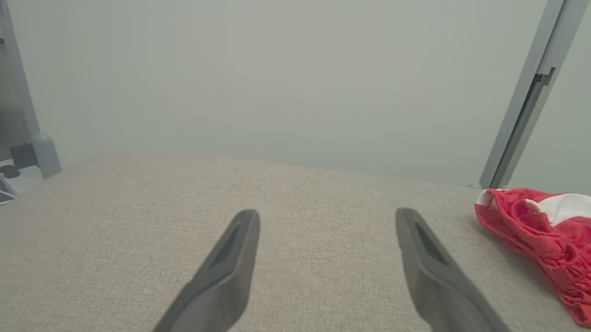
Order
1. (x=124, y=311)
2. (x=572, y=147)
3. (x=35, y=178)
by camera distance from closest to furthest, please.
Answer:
(x=124, y=311), (x=572, y=147), (x=35, y=178)

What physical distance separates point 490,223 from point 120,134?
713mm

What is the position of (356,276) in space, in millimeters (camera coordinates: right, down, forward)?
(48, 87, 259)

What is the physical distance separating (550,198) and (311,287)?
0.848 feet

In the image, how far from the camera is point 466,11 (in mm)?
588

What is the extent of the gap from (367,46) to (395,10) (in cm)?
7.4

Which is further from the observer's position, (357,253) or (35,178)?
(35,178)

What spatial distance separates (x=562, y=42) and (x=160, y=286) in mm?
752

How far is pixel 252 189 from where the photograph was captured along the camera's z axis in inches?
14.94

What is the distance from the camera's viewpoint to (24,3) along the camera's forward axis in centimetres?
64.7

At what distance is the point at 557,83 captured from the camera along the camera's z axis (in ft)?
2.03

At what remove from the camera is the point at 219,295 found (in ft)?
0.23

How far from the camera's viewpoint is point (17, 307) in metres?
0.23

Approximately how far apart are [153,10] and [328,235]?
1.792ft

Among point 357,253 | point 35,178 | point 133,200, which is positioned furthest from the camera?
point 35,178

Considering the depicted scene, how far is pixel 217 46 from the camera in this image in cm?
65.7

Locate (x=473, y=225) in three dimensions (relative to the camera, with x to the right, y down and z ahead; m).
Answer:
(0.185, 0.062, 0.335)

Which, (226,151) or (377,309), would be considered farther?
(226,151)

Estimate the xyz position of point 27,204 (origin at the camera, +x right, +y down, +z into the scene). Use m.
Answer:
(-0.252, 0.037, 0.344)

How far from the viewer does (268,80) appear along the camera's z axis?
2.206 feet

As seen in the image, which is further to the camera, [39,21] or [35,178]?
[35,178]

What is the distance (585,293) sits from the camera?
22.4 cm

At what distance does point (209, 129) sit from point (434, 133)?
0.46 m
